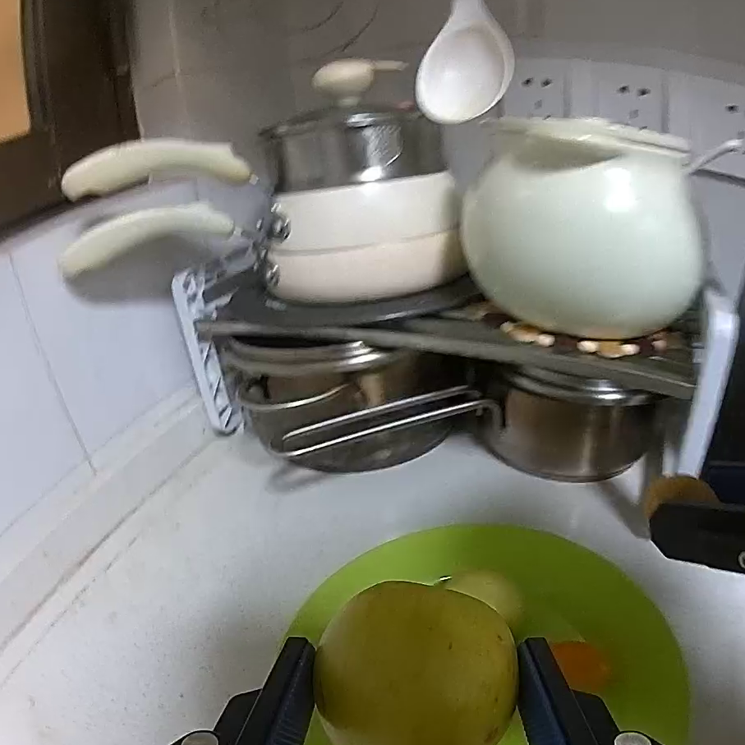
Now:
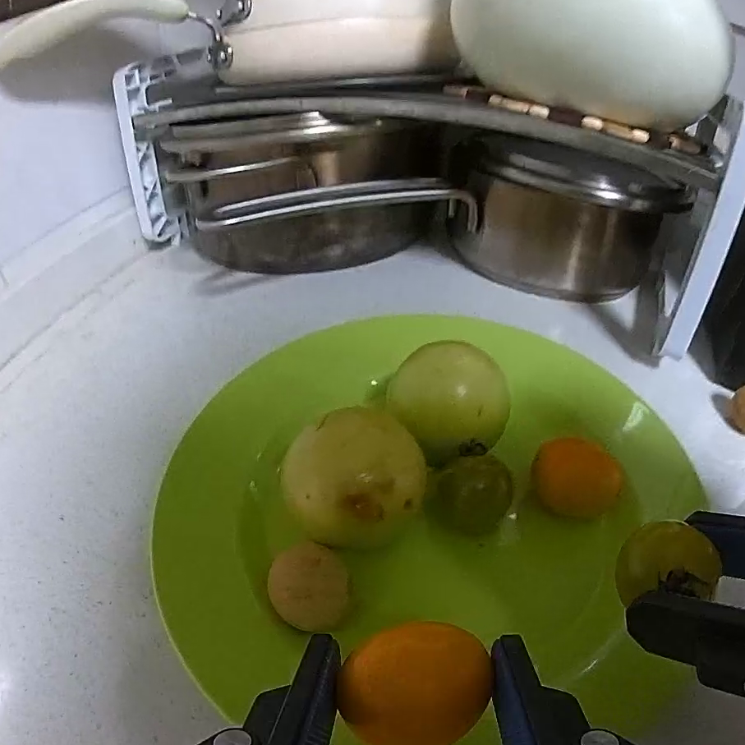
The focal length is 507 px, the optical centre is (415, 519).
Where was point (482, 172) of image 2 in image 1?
[501, 381]
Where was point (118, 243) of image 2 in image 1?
[190, 432]
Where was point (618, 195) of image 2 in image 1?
[618, 394]
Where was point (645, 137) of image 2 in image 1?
[634, 349]
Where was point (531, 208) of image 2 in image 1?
[545, 412]
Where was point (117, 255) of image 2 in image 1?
[190, 443]
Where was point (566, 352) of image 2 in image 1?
[577, 549]
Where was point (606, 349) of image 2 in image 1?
[615, 531]
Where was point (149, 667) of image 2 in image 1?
out of view
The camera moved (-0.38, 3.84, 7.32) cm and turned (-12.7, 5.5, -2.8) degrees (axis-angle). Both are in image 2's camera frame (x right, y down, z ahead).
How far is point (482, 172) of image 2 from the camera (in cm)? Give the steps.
In image 1: (501, 381)
Lens distortion: too large to triangulate
Depth by eye ≈ 25.6 cm
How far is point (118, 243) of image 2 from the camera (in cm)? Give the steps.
In image 1: (190, 432)
Lens distortion: too large to triangulate
Depth by eye ≈ 30.8 cm
